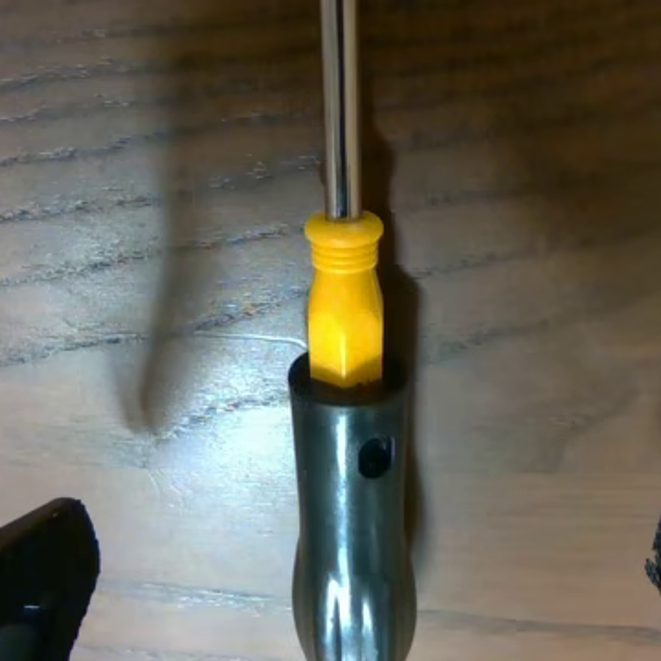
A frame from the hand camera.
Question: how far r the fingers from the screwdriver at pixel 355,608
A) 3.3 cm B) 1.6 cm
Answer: B

